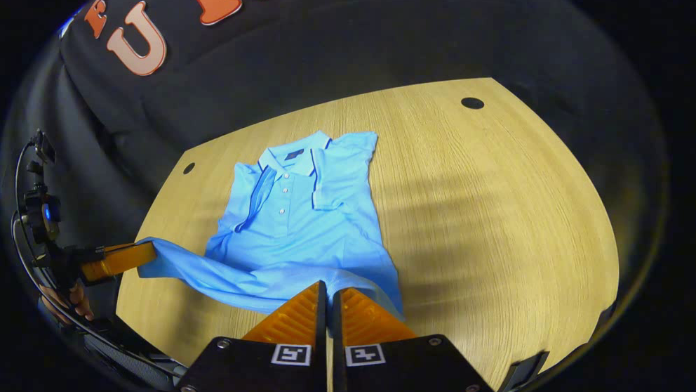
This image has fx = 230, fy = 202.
(1) I need the actual distance from the surface at (x=288, y=19) to the wooden table @ (x=493, y=210), not the on-screen one. Answer in cm. Answer in a sentence.
Solution: The real-world distance between the surface at (x=288, y=19) and the wooden table @ (x=493, y=210) is approximately 55.2 cm.
(2) Depth-wise, the surface at (x=248, y=96) or the surface at (x=211, y=195): which comes first? Answer in a sentence.
Solution: For the surface at (x=248, y=96) versus the surface at (x=211, y=195), closer to the camera is the surface at (x=211, y=195).
(3) Would you say the surface at (x=471, y=87) is behind the surface at (x=445, y=135), depth-wise, from the camera's view?
Solution: Yes.
(4) Distance of the light blue polo shirt @ (x=297, y=224) from the lens? Answer in cm. Answer in a sentence.
Solution: The light blue polo shirt @ (x=297, y=224) sits 32.5 cm from the camera.
(5) Give the pixel coordinates of a tape measure.
Solution: I can't spot any tape measure.
